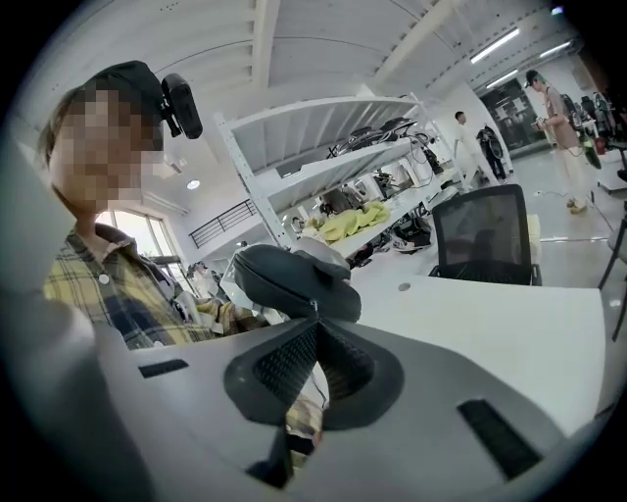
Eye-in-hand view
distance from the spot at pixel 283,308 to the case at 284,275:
27mm
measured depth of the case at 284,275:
110mm
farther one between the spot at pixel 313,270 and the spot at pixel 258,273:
the spot at pixel 313,270
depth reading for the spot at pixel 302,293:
110mm
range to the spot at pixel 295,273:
114mm
